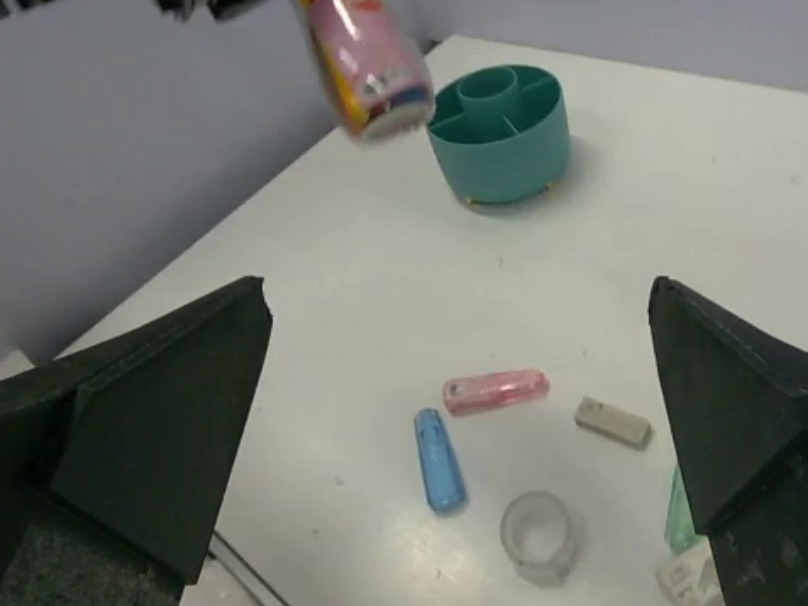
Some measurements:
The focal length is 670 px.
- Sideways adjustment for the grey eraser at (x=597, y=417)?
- right by 9.1 cm
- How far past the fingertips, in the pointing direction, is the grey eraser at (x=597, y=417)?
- about 12.3 cm
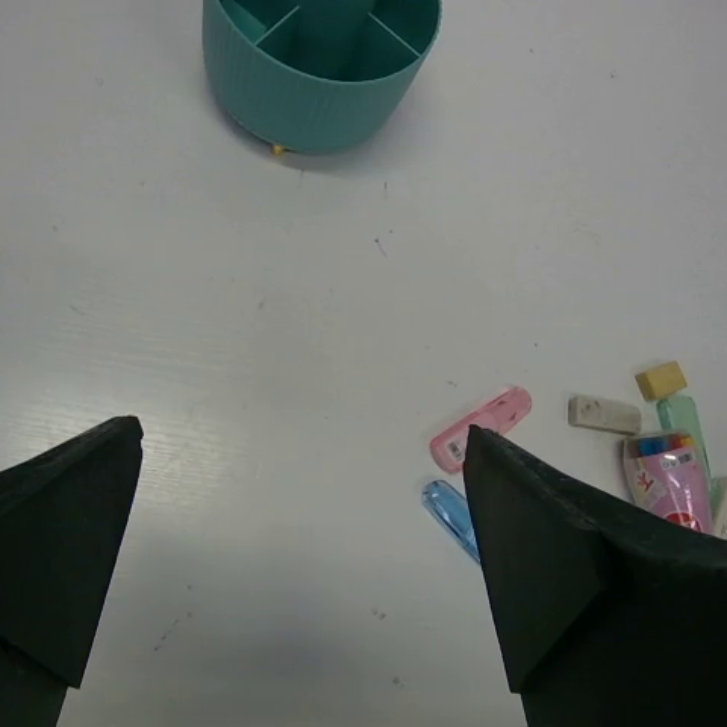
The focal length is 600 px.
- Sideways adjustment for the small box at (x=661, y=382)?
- right by 26.0 cm
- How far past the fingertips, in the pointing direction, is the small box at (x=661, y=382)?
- about 19.5 cm
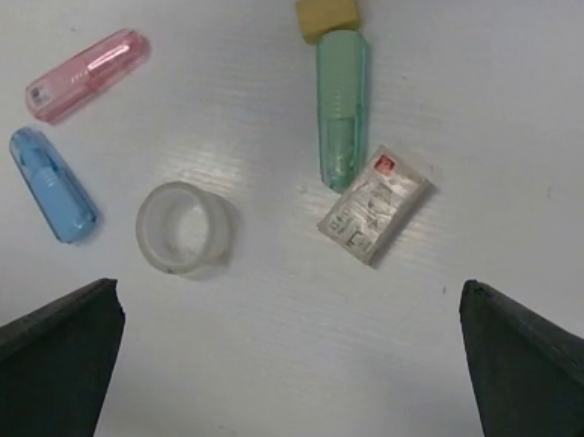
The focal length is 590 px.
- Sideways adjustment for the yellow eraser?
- right by 1.2 cm
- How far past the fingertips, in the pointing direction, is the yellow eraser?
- about 20.9 cm
